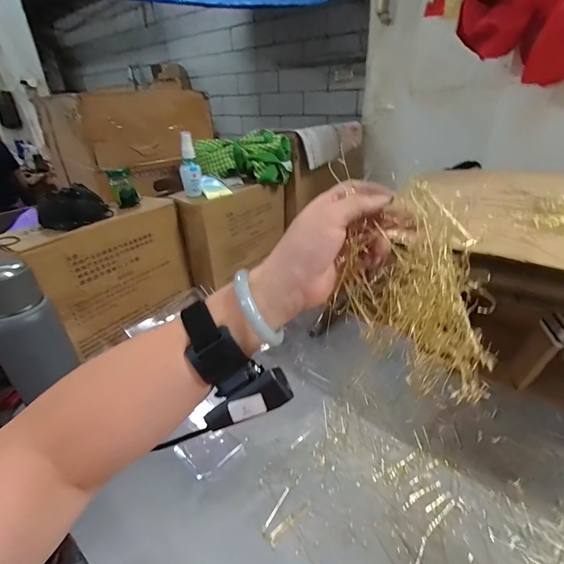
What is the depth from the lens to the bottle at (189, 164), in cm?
64.2
